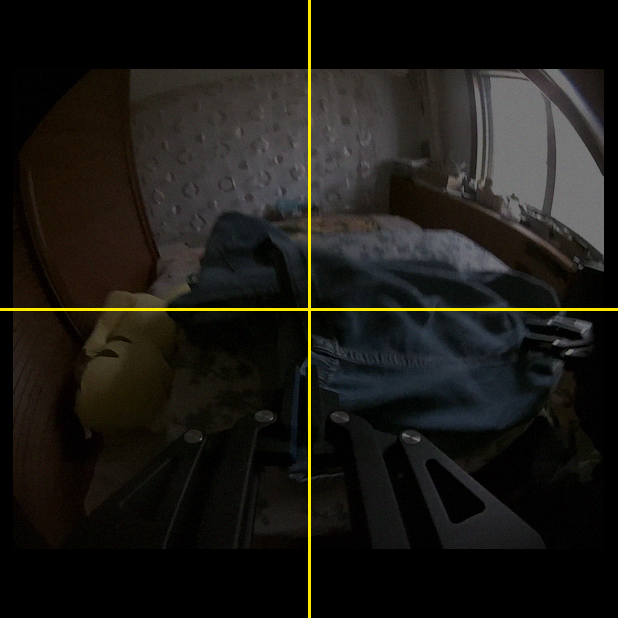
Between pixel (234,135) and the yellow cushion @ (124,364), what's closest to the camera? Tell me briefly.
The yellow cushion @ (124,364), by the look of it.

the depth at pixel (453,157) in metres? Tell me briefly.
About 1.30 meters.

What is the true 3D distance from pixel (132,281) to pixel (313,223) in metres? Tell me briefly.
Estimated: 1.02 meters.

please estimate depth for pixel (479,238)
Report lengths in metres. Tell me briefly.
1.15 meters or so.

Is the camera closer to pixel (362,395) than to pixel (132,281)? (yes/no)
Yes.

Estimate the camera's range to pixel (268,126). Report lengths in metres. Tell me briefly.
Looks like 1.36 meters.

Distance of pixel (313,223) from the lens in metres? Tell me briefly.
Approximately 1.28 meters.

